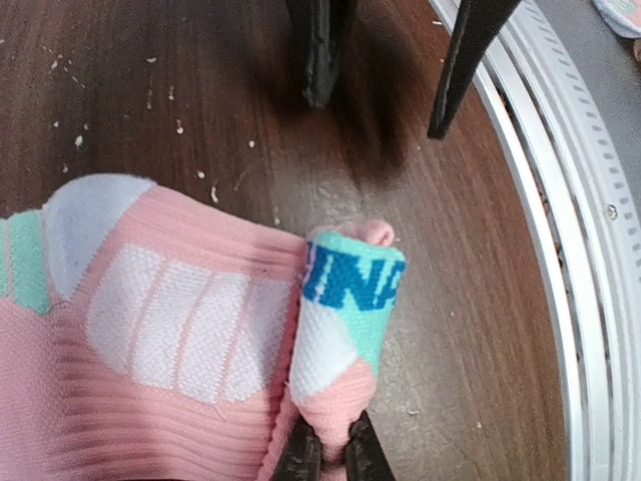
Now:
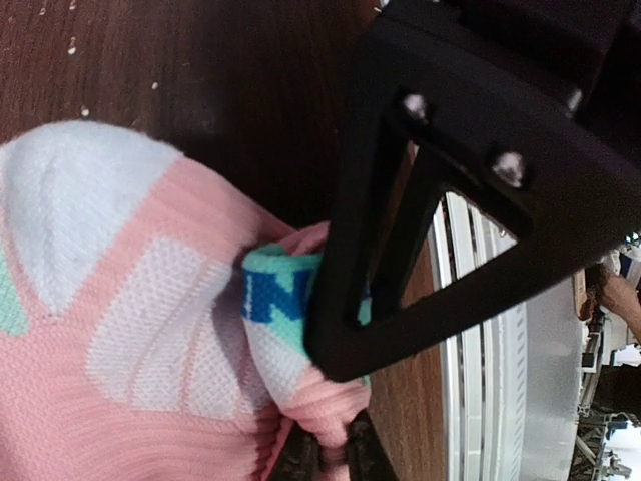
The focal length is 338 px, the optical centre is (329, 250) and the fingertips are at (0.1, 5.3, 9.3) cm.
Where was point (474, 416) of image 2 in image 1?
[600, 413]
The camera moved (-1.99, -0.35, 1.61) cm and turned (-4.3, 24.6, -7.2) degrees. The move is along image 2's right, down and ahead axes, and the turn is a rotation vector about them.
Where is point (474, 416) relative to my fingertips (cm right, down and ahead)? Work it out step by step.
Match in image 1: (600, 413)
Lens distortion: too large to triangulate
Depth by eye ~ 18.2 cm
Right of the camera ~ 9.1 cm
Down from the camera ~ 10.5 cm
Offset = (right, down, depth) - fingertips = (9.1, 10.5, 18.2) - (0.1, 5.3, 9.3) = (9.0, 5.2, 8.9) cm
Between the fingers? no
